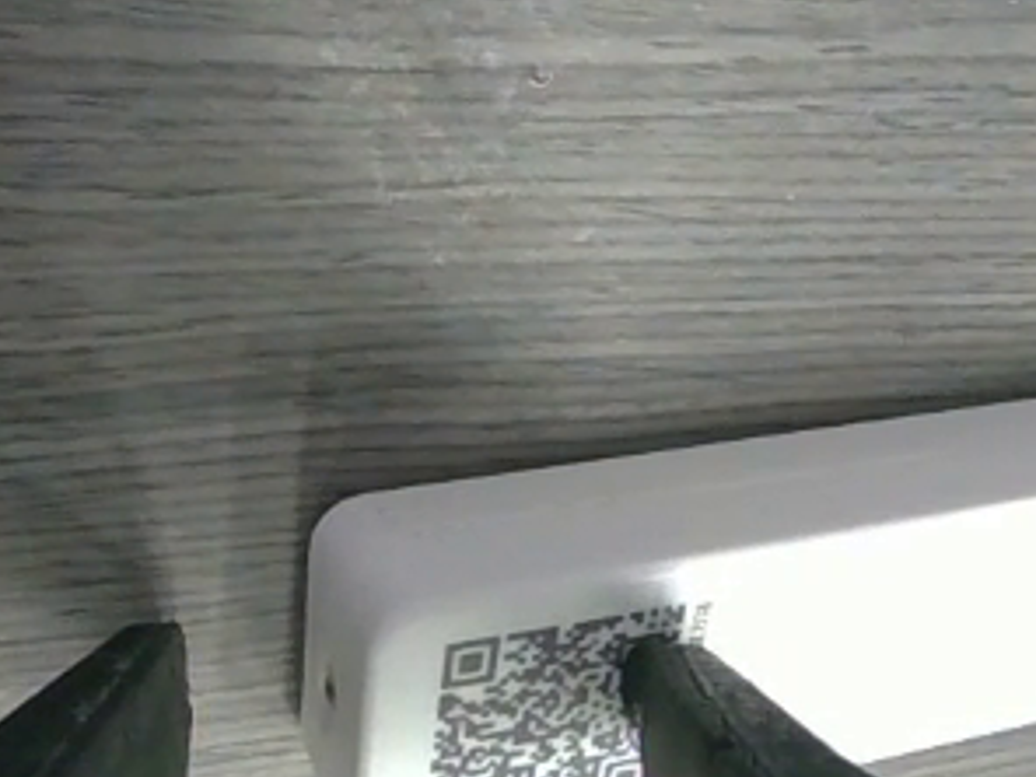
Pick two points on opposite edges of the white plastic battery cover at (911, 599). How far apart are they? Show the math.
Real span ≈ 3.8 cm
Edges: (877, 425), (941, 744)
Span in the image = sqrt((941 - 877)^2 + (744 - 425)^2) = 325 px
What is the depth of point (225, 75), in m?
0.12
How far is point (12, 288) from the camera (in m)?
0.13
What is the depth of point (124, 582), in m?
0.15
